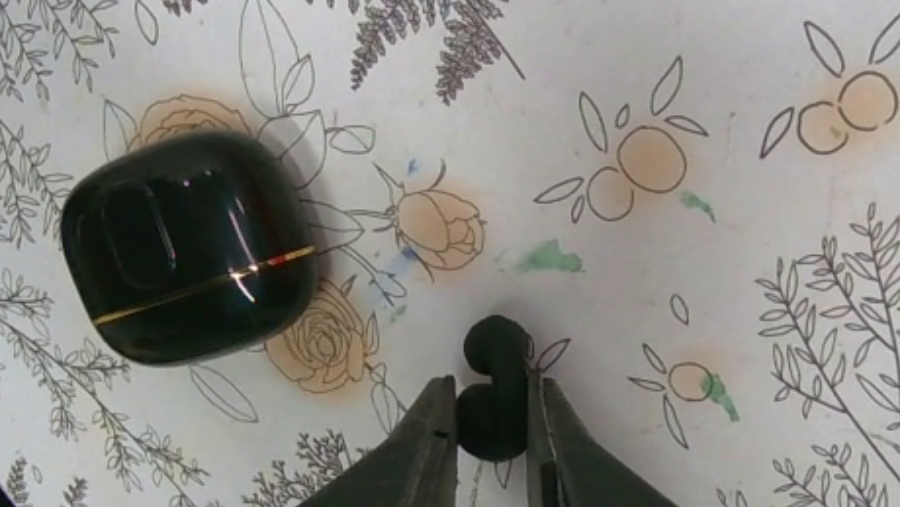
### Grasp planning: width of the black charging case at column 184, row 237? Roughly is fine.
Roughly 2 inches.

